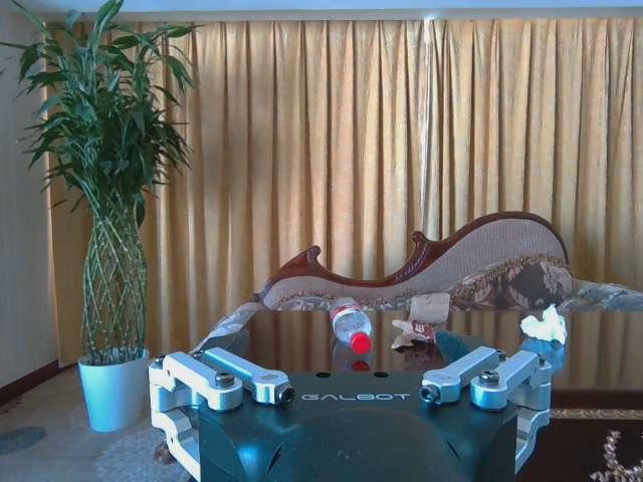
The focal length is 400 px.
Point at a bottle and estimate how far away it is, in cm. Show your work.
Position in the image: (352, 323)
Edges: (332, 329), (370, 322)
Size in pixels = sqrt((370 - 332)**2 + (329 - 322)**2) = 39 px
Actual size ~ 7.1 cm
Distance = focal length * actual size / size in pixels = 400 * 7.1 / 39 = 72.8 cm
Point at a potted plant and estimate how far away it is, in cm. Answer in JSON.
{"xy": [113, 141], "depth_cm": 187.1}
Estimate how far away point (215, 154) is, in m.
2.642
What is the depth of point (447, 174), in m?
2.647
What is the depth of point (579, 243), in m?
2.684
